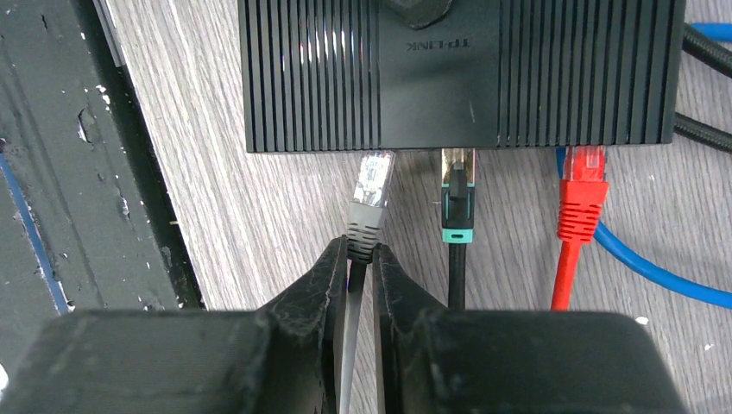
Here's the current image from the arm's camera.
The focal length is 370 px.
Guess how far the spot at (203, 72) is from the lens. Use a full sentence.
Measured from the camera, the spot at (203, 72) is 16.3 cm away.
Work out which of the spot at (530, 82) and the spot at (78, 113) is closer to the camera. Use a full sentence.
Of the spot at (530, 82) and the spot at (78, 113), nearest the camera position is the spot at (530, 82).
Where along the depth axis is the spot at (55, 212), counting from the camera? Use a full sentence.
The spot at (55, 212) has a depth from the camera of 17.8 cm.
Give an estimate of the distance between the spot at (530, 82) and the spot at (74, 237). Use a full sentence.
distance from the spot at (530, 82) to the spot at (74, 237) is roughly 21.0 cm
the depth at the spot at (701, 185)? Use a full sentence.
Relative to the camera, the spot at (701, 185) sits at a depth of 14.8 cm.
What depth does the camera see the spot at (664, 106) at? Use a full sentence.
Measured from the camera, the spot at (664, 106) is 10.8 cm away.
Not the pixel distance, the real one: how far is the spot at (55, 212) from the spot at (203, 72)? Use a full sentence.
The actual distance between the spot at (55, 212) and the spot at (203, 72) is close to 10.1 cm.
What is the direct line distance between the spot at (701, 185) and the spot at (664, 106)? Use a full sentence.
The vector from the spot at (701, 185) to the spot at (664, 106) has a length of 6.5 cm.
